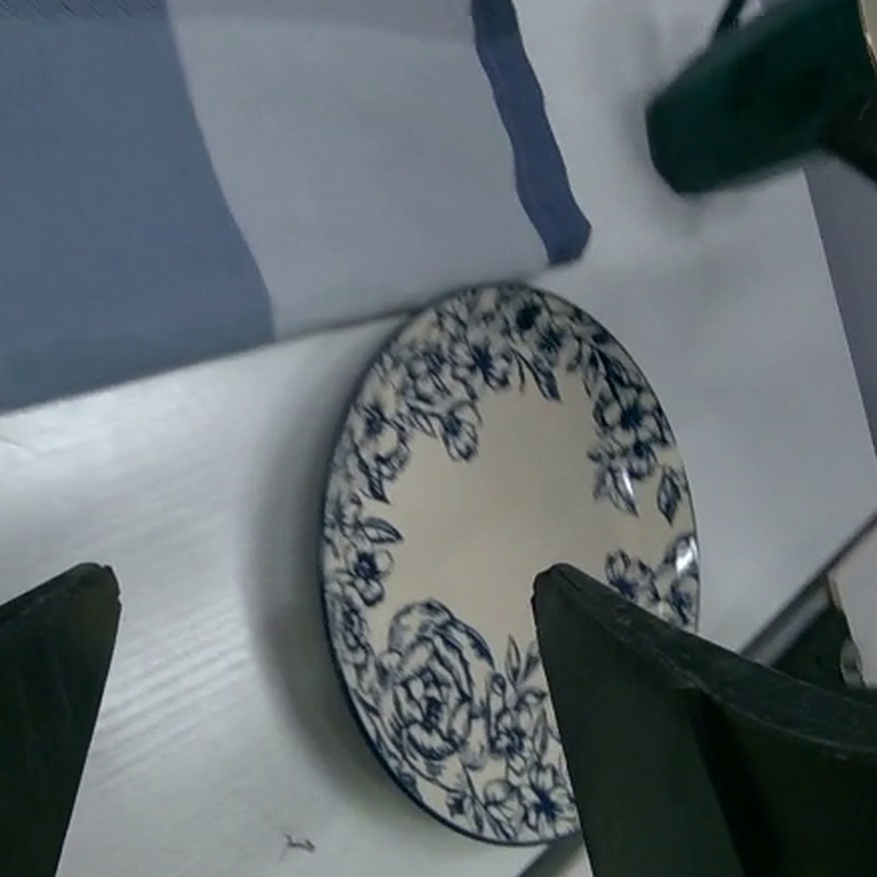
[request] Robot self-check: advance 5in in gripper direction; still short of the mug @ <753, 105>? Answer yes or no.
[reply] yes
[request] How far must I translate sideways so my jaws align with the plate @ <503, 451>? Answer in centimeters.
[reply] right 6.6
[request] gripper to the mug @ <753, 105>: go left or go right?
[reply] right
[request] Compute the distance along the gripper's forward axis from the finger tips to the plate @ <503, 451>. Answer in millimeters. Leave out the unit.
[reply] 132
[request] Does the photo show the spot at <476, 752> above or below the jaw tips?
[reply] below
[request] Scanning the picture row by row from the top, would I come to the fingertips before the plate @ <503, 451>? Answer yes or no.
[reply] no
